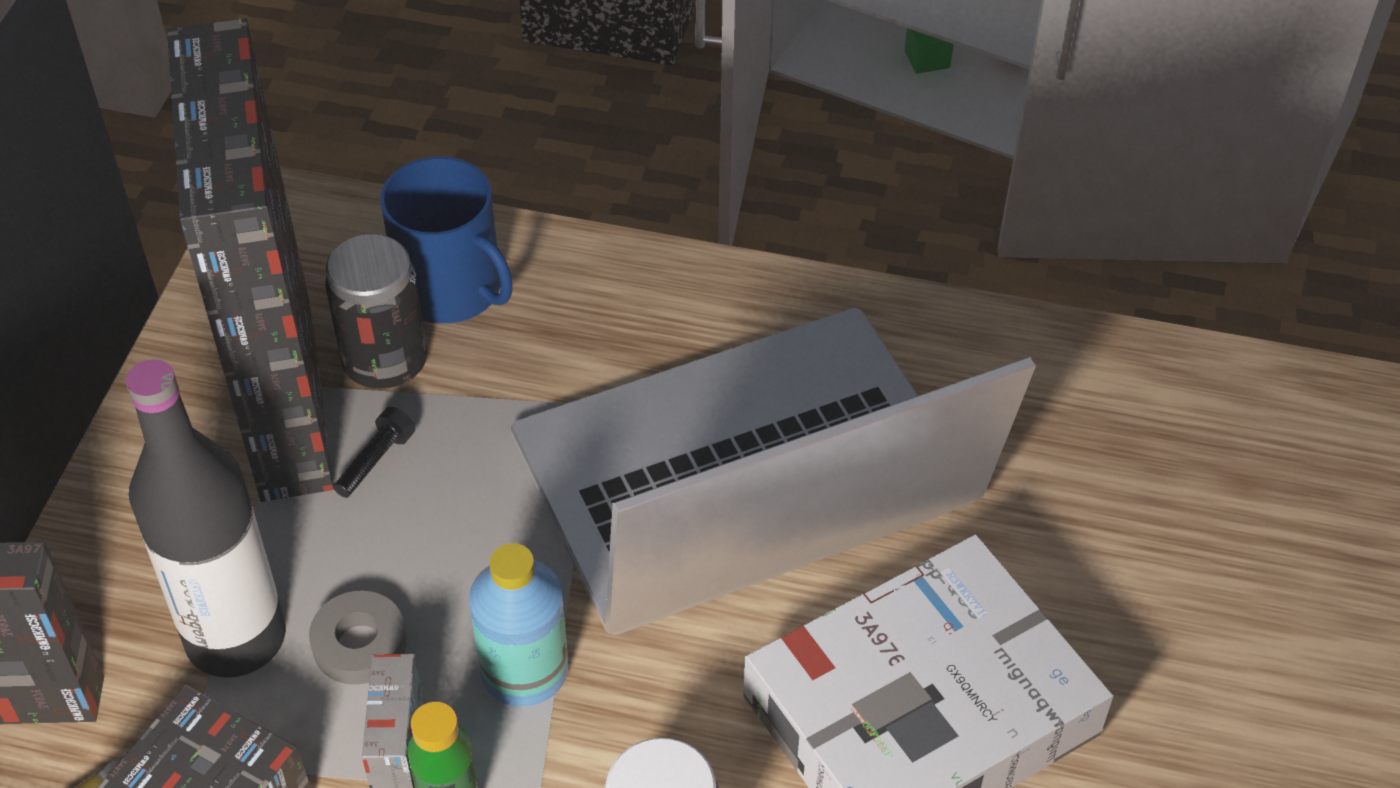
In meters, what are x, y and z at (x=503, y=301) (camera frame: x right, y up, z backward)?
(-0.163, 0.077, -1.637)

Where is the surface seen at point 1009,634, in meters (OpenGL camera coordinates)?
(0.222, -0.172, -1.413)

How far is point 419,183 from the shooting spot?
5.441 ft

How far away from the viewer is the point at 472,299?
1.660 meters

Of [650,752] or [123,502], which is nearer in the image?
[650,752]

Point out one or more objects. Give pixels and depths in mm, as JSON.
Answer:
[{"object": "mug", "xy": [453, 257], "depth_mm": 1612}, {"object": "jar", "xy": [376, 311], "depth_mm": 1546}]

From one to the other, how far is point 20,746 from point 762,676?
53.5 cm

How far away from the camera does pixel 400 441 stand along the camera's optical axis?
1583 mm

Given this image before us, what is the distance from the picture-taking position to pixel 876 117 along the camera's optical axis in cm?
275.5

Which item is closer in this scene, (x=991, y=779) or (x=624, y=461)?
(x=991, y=779)

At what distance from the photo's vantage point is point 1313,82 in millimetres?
2338

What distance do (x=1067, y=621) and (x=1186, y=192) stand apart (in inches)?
44.66

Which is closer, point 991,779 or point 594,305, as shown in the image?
point 991,779

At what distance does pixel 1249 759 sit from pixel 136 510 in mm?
798

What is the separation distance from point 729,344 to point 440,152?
1152 millimetres

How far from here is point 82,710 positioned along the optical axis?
4.644 ft

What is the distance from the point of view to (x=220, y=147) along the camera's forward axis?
134.7 cm

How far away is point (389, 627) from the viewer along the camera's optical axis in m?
1.458
